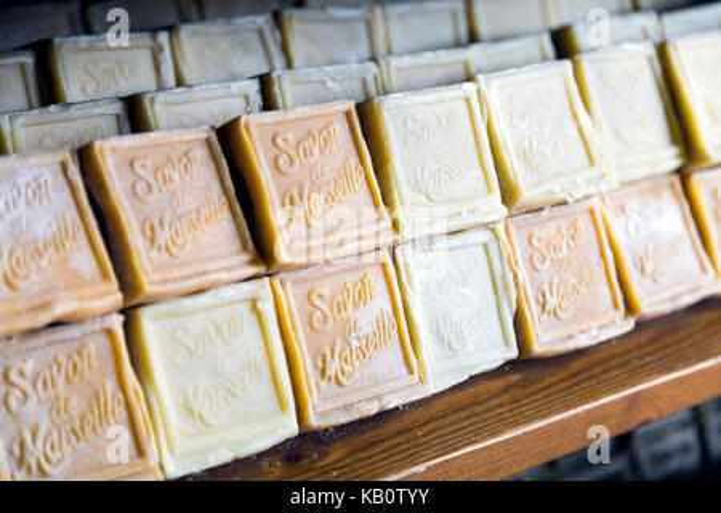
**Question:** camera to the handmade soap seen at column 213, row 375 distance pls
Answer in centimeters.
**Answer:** 50.2 cm

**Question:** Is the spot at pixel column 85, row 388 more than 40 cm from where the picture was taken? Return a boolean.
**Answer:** true

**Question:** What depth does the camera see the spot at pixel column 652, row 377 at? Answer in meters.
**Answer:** 0.561 m

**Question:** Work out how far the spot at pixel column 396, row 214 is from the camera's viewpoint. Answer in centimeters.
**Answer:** 53.7 cm

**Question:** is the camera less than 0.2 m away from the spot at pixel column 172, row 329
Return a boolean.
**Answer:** false

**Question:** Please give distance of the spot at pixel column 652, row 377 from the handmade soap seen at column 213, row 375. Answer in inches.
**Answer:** 8.1 in

